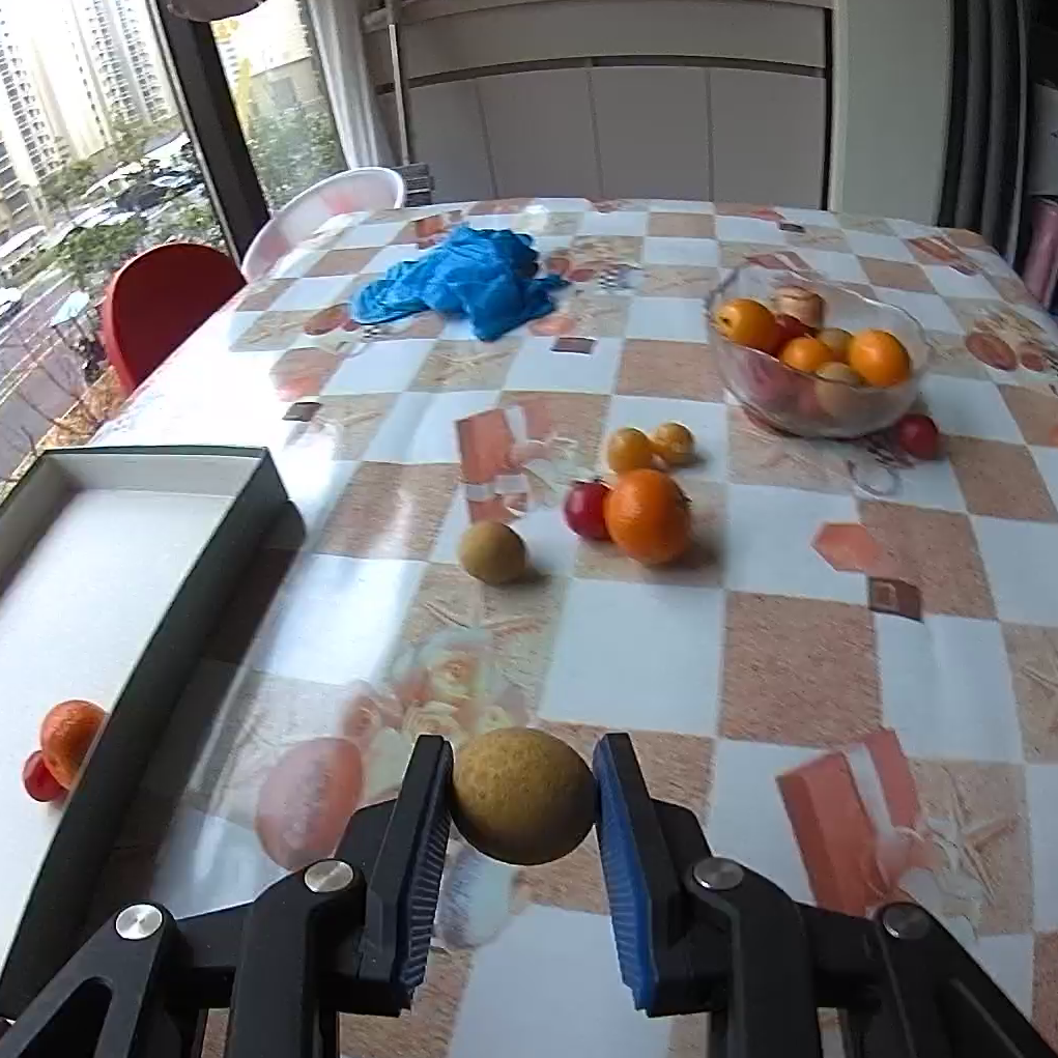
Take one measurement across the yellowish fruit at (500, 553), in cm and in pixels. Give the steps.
Real size ≈ 2.7 cm
Edges: (458, 553), (525, 553)
Size in pixels = 525 − 458 = 67 px
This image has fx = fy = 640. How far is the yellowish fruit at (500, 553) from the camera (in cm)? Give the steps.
Depth = focal length × real size / size in pixels = 640 × 2.7 / 67 = 25.8 cm
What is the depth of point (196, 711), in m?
0.242
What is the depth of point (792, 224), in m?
0.486
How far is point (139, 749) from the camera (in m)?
0.223
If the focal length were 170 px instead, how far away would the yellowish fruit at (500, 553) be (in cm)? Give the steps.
Depth = focal length × real size / size in pixels = 170 × 2.7 / 67 = 6.9 cm
